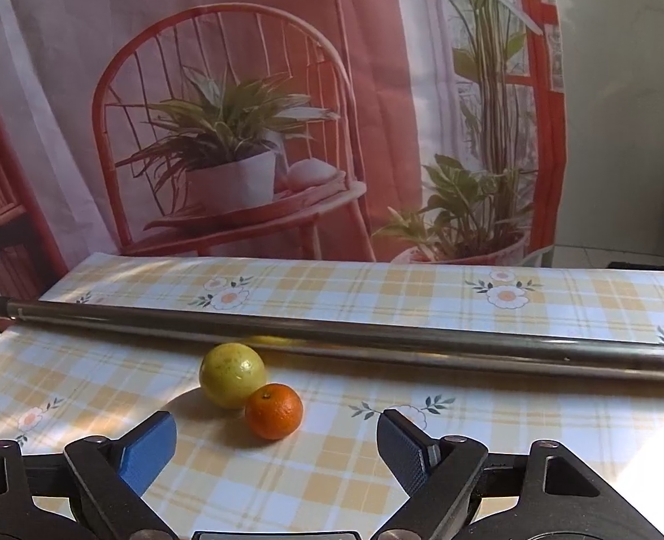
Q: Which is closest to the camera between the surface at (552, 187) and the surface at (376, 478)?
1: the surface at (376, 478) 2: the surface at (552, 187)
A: 1: the surface at (376, 478)
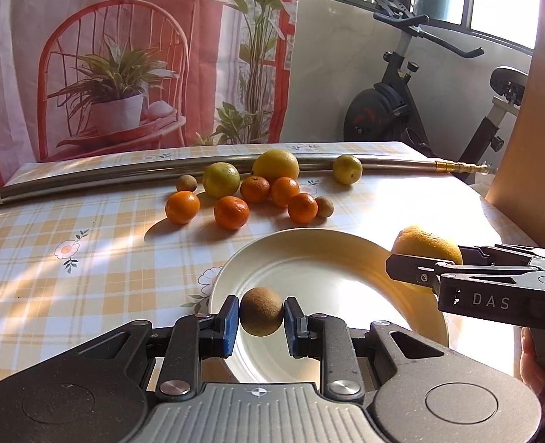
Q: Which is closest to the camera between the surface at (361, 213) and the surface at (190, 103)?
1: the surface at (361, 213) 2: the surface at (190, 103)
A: 1: the surface at (361, 213)
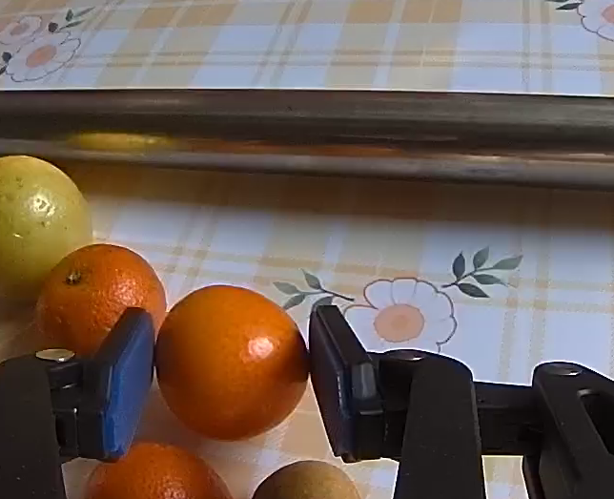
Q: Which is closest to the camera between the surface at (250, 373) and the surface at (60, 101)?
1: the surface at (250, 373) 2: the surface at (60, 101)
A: 1: the surface at (250, 373)
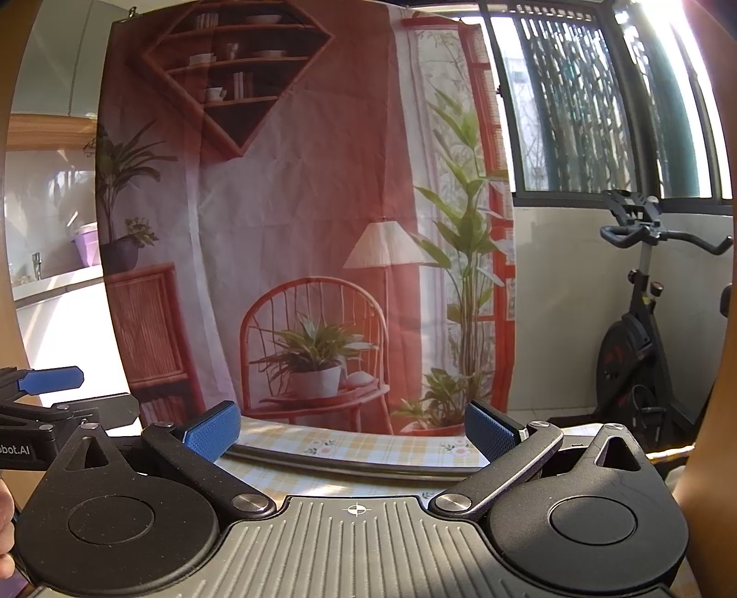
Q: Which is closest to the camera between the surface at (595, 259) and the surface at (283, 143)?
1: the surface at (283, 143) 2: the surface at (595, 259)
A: 1: the surface at (283, 143)
